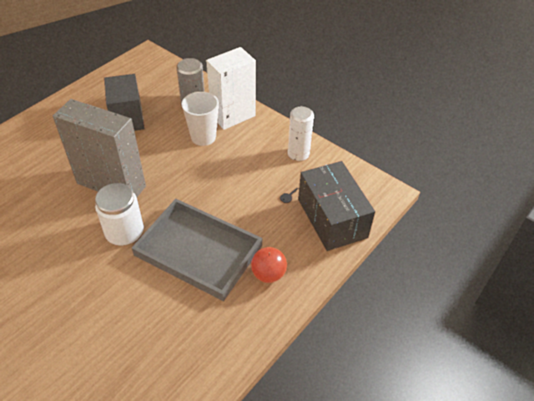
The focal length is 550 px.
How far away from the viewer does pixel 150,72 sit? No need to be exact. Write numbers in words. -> One hundred fifty-eight centimetres
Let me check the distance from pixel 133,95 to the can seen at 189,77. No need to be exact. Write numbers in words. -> Fifteen centimetres
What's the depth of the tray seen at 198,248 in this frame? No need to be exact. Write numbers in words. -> One hundred eighteen centimetres
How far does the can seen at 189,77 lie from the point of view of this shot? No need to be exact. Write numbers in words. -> One hundred forty centimetres
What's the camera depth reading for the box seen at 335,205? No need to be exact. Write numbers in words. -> One hundred fifteen centimetres
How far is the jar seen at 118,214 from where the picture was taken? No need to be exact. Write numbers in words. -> One hundred eleven centimetres
